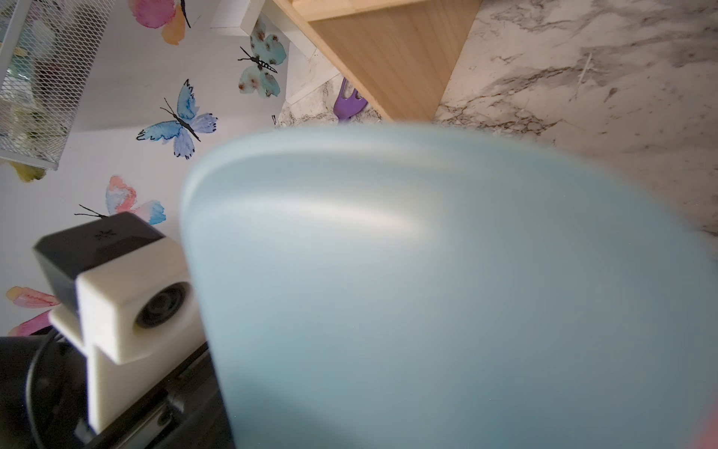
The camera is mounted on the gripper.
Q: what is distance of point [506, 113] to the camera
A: about 282 millimeters
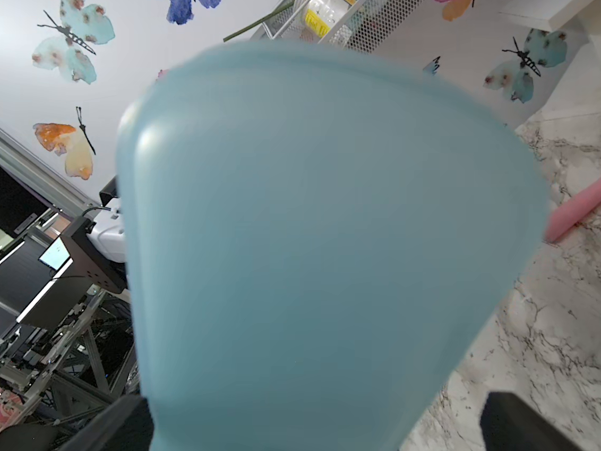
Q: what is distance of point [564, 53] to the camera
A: about 618 millimeters
